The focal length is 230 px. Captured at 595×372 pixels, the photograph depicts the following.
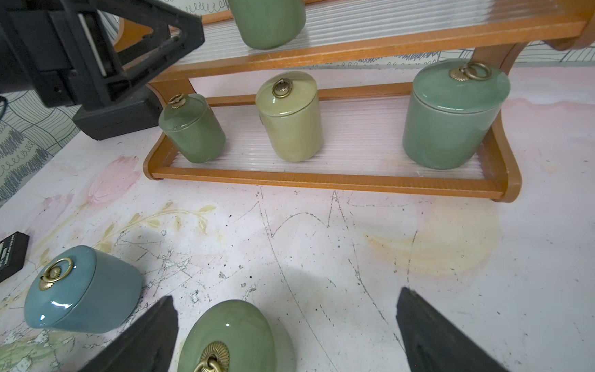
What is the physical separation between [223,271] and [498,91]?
33.2 centimetres

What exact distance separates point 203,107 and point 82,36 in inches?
8.38

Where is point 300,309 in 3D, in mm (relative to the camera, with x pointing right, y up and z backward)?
(3, -120, -247)

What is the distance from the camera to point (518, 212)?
0.840 feet

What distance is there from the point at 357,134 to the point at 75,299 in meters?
0.378

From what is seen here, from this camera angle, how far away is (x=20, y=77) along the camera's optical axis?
12.6 cm

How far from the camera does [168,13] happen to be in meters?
0.139

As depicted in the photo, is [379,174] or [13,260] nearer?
[379,174]

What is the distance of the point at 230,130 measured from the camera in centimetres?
41.3

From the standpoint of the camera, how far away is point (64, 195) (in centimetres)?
42.4

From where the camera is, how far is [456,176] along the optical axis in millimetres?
289

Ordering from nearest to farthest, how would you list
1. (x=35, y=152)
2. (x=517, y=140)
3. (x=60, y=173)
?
(x=517, y=140) → (x=60, y=173) → (x=35, y=152)

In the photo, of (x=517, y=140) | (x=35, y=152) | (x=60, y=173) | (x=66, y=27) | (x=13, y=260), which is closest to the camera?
(x=66, y=27)

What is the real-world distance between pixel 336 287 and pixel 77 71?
0.264m

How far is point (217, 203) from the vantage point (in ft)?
1.119

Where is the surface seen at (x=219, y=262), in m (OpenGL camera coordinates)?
(-0.099, -0.090, -0.291)

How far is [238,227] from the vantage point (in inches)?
12.29

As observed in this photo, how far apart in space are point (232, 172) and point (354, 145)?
0.184 metres

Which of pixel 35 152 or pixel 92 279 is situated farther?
pixel 35 152

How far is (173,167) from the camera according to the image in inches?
15.28

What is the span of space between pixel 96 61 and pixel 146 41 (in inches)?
4.79

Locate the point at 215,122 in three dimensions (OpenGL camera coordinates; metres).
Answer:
(-0.127, 0.091, -0.345)

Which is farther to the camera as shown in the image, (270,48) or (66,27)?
(270,48)
